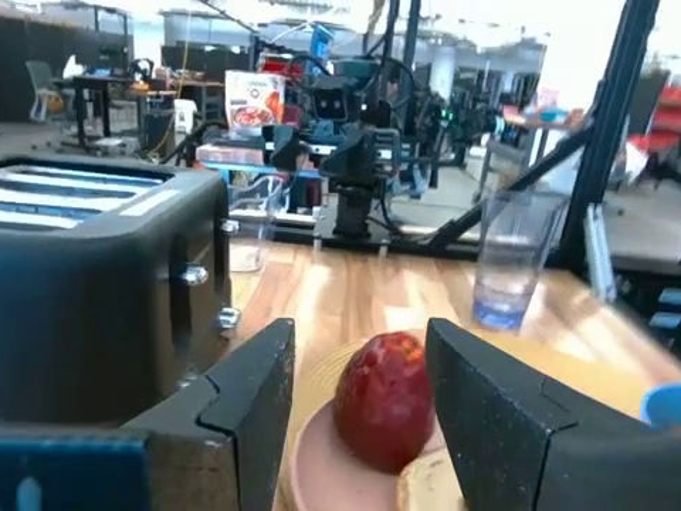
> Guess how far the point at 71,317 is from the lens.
0.225 meters
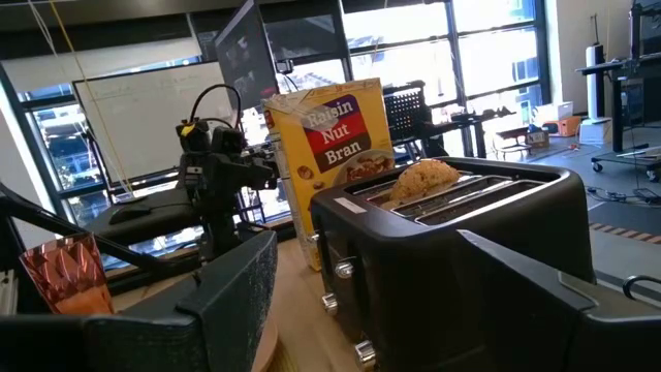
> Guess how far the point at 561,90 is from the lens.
4.366 meters
